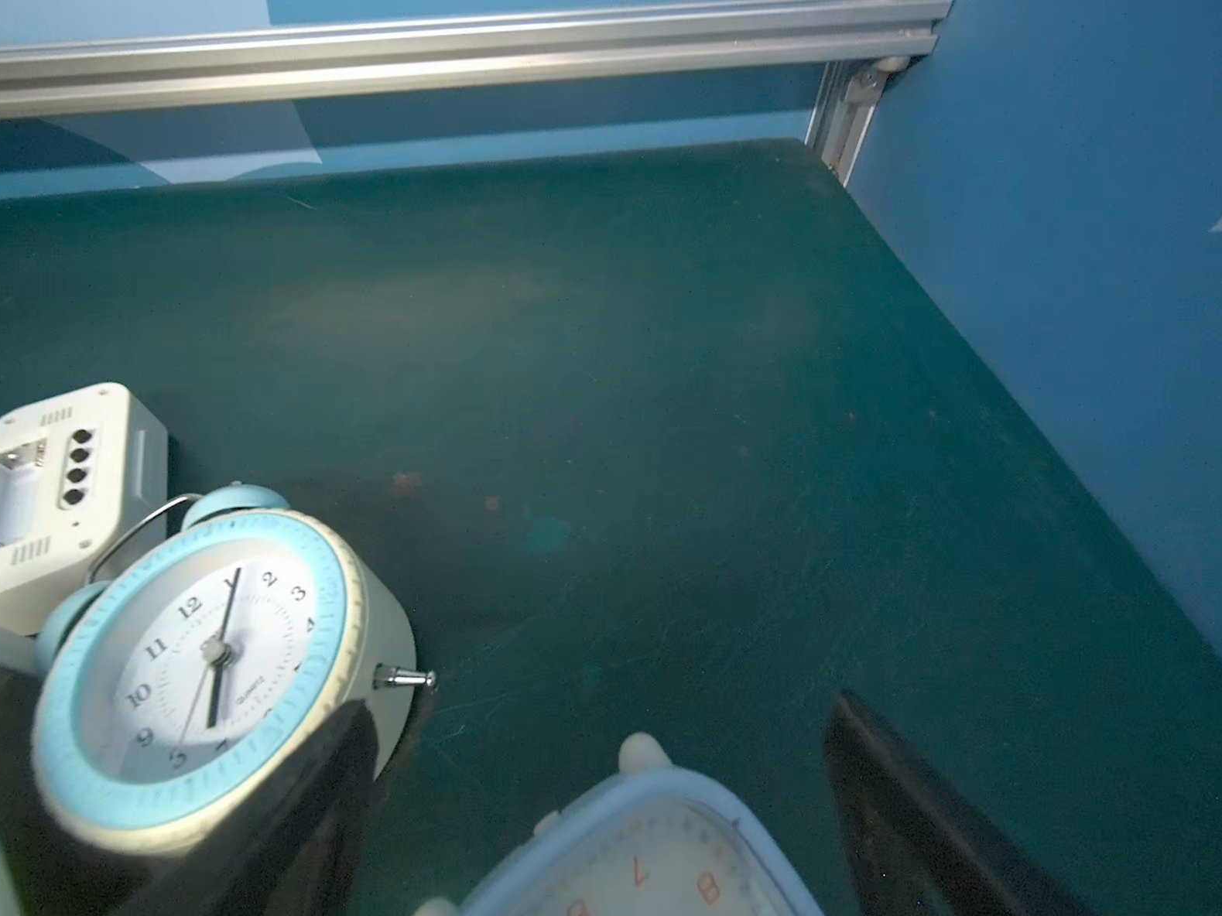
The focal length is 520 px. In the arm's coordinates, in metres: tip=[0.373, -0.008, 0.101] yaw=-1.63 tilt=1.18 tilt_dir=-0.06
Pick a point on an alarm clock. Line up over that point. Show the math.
Alarm clock: at (203, 659)
Going straight down, the gripper lands at: (582, 832)
Error right in the picture ≈ -0.109 m
Error up in the picture ≈ 0.031 m
Picture right, in the arm's axes = (cos(yaw), sin(yaw)) = (cos(-1.63), sin(-1.63)) = (-0.059, -0.998)
Picture up, in the arm's axes = (-sin(yaw), cos(yaw)) = (0.998, -0.059)
Move = error right * picture right + error up * picture up = -0.109 * (-0.059, -0.998) + 0.031 * (0.998, -0.059) = (0.037, 0.107) m
Goal = tip + move = (0.373, -0.008) + (0.037, 0.107) = (0.410, 0.099) m
Length of the move = sqrt(0.037^2 + 0.107^2) = 0.113 m
Already lined up (within 0.02 m)? 0.113 >= 0.02, so no
